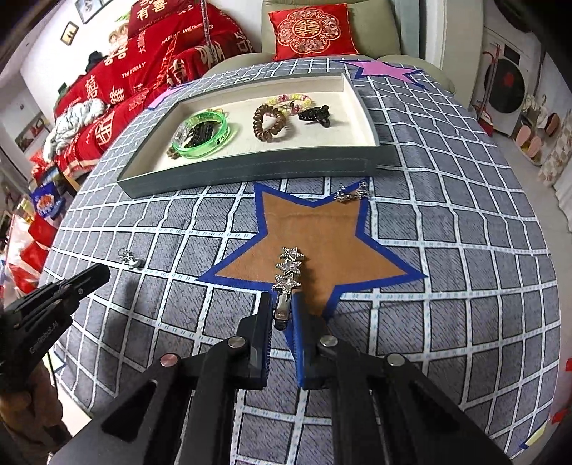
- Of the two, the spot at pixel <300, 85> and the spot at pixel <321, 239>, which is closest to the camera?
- the spot at pixel <321, 239>
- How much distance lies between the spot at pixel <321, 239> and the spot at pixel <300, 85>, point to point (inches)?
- 10.6 inches
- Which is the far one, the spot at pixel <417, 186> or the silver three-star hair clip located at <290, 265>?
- the spot at pixel <417, 186>
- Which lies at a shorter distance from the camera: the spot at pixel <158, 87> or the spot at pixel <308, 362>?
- the spot at pixel <308, 362>
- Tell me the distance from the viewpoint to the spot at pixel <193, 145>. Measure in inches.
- 9.6 inches
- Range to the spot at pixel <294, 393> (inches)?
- 4.5 inches
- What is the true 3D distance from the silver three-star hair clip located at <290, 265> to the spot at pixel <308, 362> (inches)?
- 3.3 inches
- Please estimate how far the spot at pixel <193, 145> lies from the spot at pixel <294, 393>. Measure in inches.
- 11.0 inches
